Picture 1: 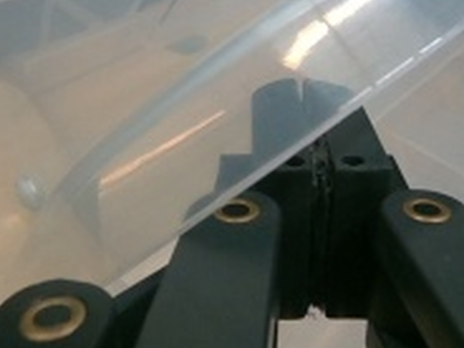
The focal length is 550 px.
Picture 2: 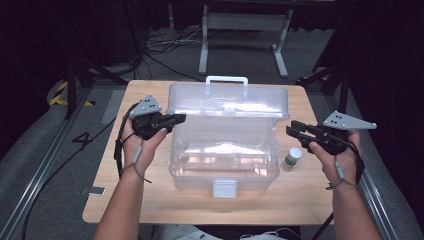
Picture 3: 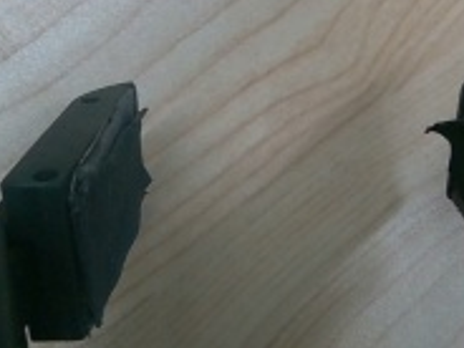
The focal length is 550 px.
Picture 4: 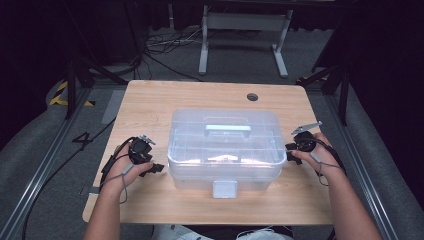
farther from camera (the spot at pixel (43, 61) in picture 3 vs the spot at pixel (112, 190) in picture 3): The spot at pixel (43, 61) in picture 3
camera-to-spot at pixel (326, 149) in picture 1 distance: 3.6 inches
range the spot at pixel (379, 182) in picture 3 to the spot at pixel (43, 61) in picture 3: 2.9 inches
